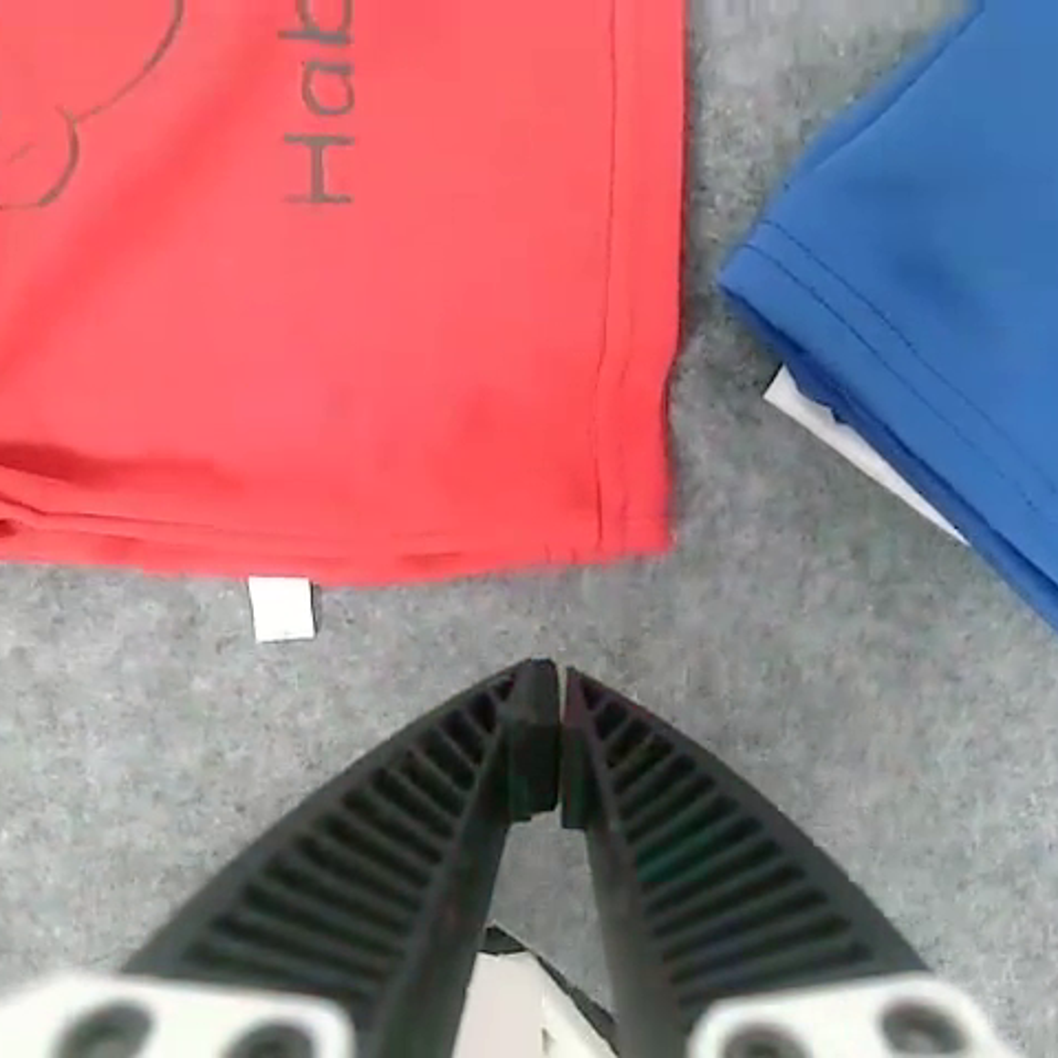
width of the small white tag? [meters] Digits only.
0.016
Tell me the distance between the camera and the small white tag. [meters] Digits only.
0.244
